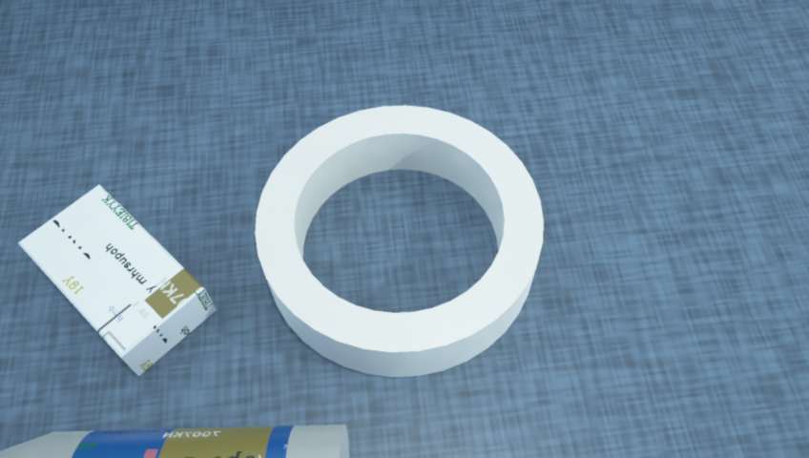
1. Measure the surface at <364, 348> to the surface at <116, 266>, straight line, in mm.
96
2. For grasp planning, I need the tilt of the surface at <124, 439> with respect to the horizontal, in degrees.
46
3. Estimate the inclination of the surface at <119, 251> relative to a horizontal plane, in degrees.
0
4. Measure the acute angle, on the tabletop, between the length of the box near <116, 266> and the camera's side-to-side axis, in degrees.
44
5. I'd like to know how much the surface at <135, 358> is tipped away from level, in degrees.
90
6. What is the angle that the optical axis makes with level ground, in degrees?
59
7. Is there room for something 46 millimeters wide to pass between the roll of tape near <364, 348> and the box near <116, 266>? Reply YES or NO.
NO.
